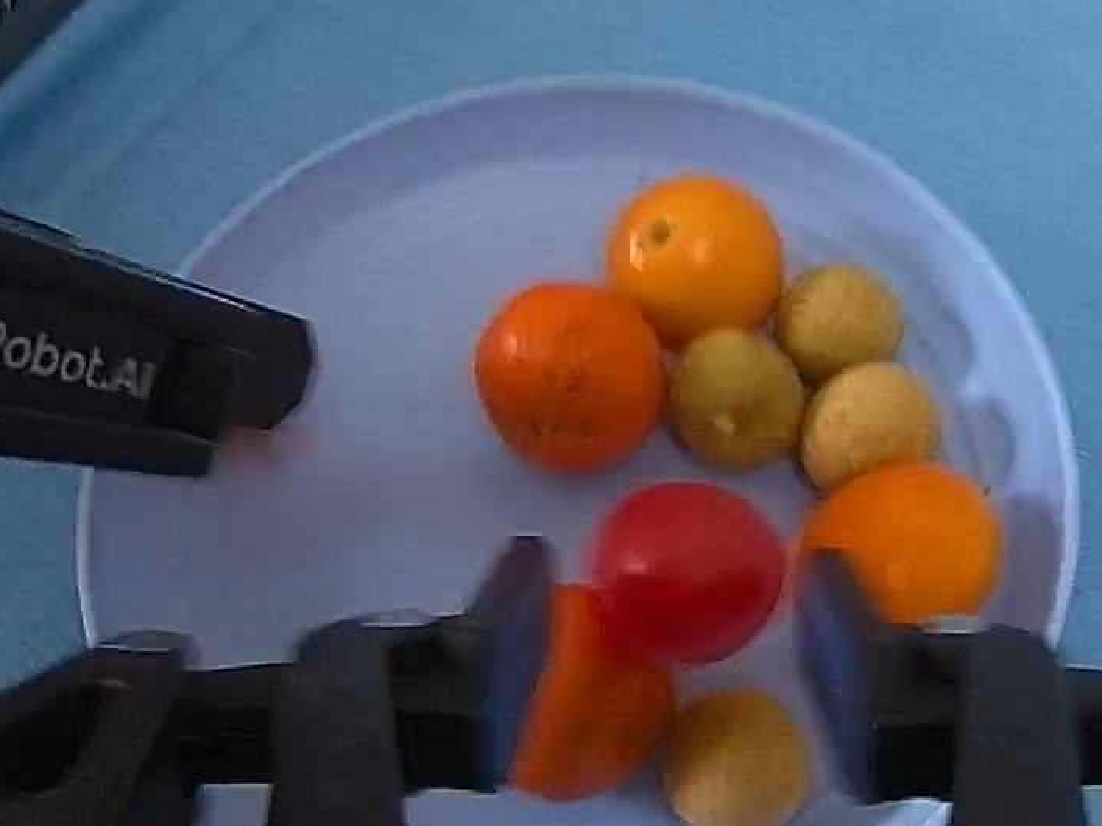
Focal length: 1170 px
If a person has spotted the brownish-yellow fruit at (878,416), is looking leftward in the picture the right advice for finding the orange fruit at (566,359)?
yes

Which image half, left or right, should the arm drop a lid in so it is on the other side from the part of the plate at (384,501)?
right

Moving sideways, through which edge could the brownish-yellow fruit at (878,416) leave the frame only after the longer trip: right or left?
left

